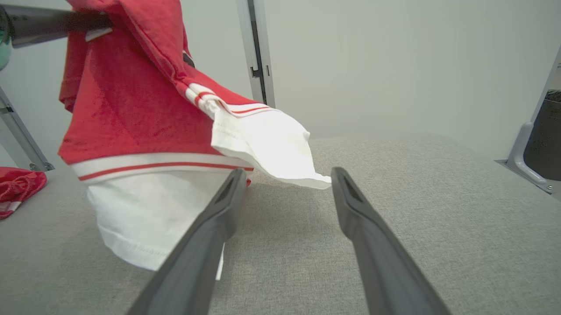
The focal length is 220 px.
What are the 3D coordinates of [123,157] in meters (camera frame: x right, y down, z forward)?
(-0.134, 0.000, 0.183)

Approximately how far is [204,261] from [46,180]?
0.633 m

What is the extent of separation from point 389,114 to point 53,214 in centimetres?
96.5

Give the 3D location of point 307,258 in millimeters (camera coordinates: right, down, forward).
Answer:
(30, 109, 227)

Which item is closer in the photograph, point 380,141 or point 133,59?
point 133,59

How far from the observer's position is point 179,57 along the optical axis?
0.533ft

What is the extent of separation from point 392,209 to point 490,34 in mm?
834

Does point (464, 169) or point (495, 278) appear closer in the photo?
point (495, 278)

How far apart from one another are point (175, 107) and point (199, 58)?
2.148 ft

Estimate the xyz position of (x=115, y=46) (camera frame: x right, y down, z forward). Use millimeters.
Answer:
(-137, -92, 173)

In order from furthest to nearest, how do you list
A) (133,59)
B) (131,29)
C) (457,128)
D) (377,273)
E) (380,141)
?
(457,128), (380,141), (133,59), (131,29), (377,273)

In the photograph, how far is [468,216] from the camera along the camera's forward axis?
25.7cm

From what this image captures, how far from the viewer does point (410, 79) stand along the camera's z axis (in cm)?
75.7

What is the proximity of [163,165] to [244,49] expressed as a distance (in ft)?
2.153

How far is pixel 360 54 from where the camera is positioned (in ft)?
2.401

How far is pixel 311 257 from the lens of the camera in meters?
0.229

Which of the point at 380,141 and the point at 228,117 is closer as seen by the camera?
the point at 228,117

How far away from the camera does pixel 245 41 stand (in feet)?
2.394

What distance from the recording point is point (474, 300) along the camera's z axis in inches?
7.07

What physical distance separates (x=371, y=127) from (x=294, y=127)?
2.240ft

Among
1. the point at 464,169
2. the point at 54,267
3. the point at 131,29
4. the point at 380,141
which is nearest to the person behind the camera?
the point at 131,29

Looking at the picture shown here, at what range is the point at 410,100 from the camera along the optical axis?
2.589 ft

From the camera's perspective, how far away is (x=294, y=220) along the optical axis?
0.272 m
